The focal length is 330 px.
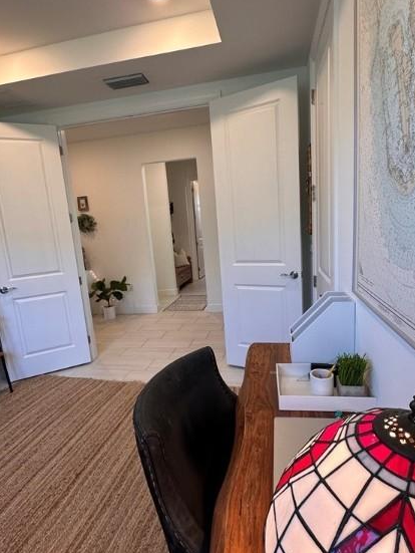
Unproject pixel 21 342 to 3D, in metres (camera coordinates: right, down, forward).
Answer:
(-1.71, 0.61, 2.98)

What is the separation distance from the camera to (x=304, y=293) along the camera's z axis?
8.70ft

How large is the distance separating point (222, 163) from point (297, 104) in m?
0.67

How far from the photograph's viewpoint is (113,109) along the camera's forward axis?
2919 millimetres

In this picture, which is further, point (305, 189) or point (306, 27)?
point (305, 189)

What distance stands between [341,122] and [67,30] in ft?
6.50

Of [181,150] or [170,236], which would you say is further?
[170,236]

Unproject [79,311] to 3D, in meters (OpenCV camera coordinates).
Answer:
(-1.27, 0.35, 3.21)

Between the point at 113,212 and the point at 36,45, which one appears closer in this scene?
the point at 36,45

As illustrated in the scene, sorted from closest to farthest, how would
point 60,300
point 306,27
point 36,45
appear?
point 306,27 < point 36,45 < point 60,300

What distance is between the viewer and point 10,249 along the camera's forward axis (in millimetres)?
2879

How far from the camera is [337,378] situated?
106 cm

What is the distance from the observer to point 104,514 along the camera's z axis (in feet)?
5.11

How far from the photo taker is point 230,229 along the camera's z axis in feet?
8.90

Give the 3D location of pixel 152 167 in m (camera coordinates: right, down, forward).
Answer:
(-0.92, -1.83, 5.52)

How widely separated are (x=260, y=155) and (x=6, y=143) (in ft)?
7.03

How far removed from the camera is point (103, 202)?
5136 mm

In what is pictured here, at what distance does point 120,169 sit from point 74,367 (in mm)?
3100

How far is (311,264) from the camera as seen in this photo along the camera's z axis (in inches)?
105

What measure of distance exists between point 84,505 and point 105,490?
12 cm

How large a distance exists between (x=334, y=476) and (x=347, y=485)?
0.02m

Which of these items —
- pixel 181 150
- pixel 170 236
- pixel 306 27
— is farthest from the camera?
pixel 170 236

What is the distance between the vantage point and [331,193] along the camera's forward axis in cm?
158
